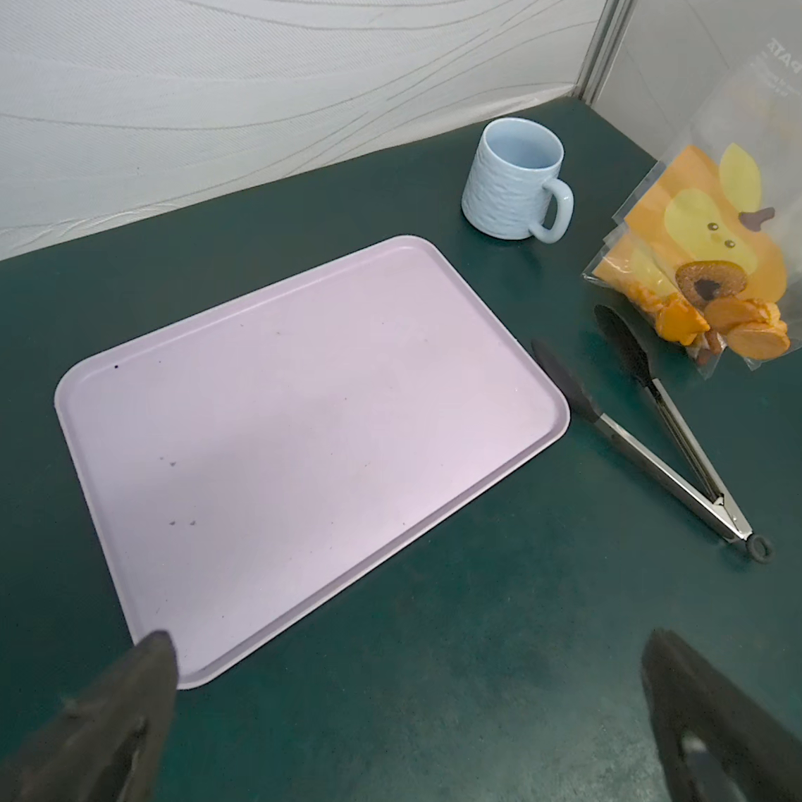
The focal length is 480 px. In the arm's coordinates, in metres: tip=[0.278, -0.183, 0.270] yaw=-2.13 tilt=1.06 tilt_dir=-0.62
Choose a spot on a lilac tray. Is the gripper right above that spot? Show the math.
Lilac tray: at (287, 431)
Going straight down, the gripper lands at: (365, 712)
Gap right in the image: about -0.075 m
Gap up in the image: about 0.188 m
Image right, in the arm's axes = (cos(yaw), sin(yaw)) = (cos(-2.13), sin(-2.13)) = (-0.531, -0.848)
Image up, in the arm's axes = (-sin(yaw), cos(yaw)) = (0.848, -0.531)
Move = gap right * image right + gap up * image up = -0.075 * (-0.531, -0.848) + 0.188 * (0.848, -0.531) = (0.199, -0.036) m
New position = tip + move = (0.278, -0.183) + (0.199, -0.036) = (0.477, -0.219) m
Length of the move = sqrt(0.199^2 + (-0.036)^2) = 0.202 m
Lined up (within 0.02 m)? 0.202 >= 0.02, so no
